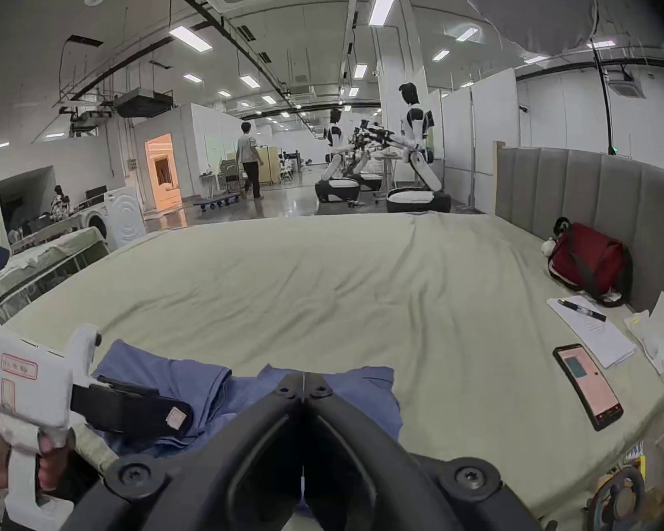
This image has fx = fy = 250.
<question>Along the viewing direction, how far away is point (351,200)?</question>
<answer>370.7 centimetres</answer>
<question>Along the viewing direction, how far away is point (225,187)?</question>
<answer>655.7 centimetres</answer>
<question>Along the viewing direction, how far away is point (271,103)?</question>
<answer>690.9 centimetres</answer>
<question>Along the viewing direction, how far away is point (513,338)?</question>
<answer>32.5 centimetres</answer>
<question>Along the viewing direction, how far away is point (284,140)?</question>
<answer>710.4 centimetres</answer>
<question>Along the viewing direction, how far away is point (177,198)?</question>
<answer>642.3 centimetres</answer>
